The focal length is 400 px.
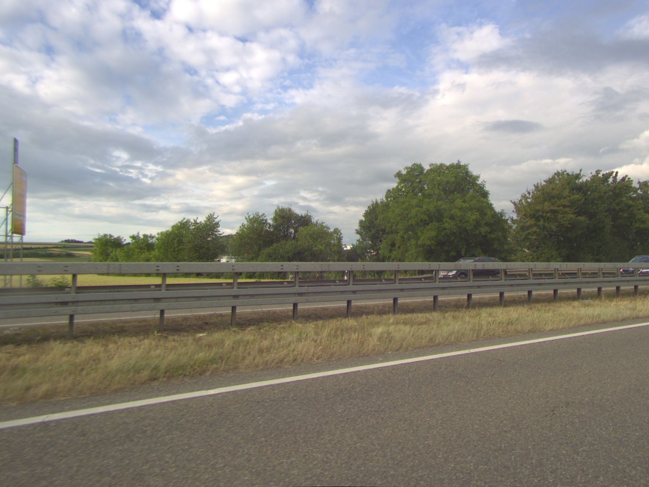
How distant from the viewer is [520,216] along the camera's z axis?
32.9 m

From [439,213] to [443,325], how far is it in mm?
28989

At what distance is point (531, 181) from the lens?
32.4m

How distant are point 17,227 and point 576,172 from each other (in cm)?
4025

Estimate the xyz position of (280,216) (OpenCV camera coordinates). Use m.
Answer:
(-7.81, -4.66, 71.70)

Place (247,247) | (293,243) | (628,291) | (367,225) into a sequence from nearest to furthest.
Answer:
1. (628,291)
2. (367,225)
3. (293,243)
4. (247,247)

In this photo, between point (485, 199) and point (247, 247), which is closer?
point (485, 199)

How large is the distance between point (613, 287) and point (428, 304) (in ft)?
30.2

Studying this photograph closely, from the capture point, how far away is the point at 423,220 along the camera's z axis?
125 feet

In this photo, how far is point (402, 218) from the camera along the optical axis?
113 feet

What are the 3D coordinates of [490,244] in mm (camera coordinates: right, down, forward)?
(14619, 56, 34630)

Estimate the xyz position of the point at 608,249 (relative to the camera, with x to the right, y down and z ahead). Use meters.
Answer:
(27.24, 0.57, 37.19)

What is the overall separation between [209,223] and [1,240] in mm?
50655

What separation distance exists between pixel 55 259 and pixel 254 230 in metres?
62.4

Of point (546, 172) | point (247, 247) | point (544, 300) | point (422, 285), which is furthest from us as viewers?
point (247, 247)

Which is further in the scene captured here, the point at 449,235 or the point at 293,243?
the point at 293,243

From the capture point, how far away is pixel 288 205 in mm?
77112

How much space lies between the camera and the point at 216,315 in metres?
8.72

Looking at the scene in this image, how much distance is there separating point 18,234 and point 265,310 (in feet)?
45.6

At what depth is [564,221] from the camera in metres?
32.5

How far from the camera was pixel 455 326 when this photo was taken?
7.03 meters

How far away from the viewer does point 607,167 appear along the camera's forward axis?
37279 mm
